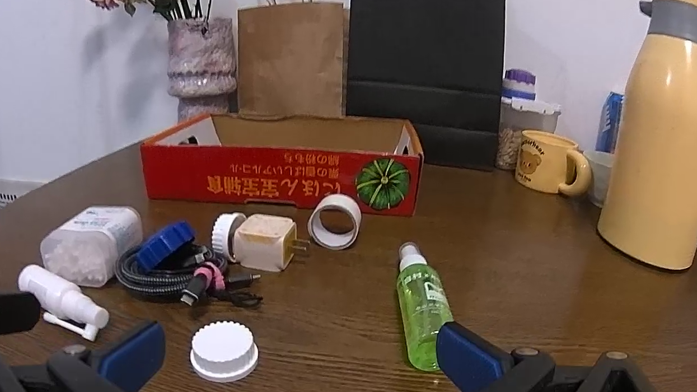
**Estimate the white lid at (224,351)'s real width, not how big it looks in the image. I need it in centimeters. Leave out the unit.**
4.0

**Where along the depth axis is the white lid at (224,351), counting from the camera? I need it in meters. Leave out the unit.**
0.231

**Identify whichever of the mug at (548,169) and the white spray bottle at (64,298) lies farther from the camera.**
mug

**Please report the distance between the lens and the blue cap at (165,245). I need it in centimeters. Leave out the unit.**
30.6

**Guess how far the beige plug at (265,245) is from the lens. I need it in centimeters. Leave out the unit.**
33.6

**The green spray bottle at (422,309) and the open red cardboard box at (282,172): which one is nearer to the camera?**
green spray bottle

